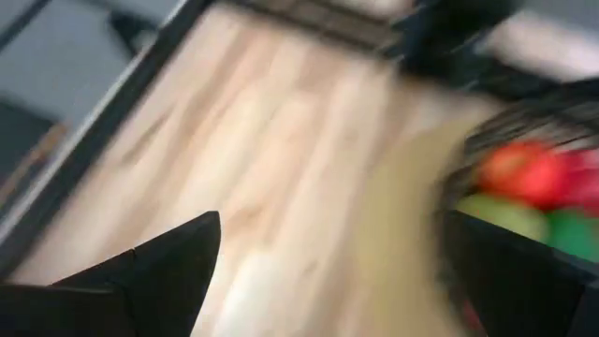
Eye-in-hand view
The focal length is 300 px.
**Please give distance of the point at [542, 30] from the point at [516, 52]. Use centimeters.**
Around 7.7 cm.

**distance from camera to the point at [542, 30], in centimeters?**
Around 49.1 cm.

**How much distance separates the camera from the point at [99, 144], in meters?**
Around 0.386 m.

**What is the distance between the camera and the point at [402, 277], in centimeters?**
Around 35.0 cm.

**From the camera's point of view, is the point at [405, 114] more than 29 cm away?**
Yes.

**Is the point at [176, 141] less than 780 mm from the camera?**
Yes.

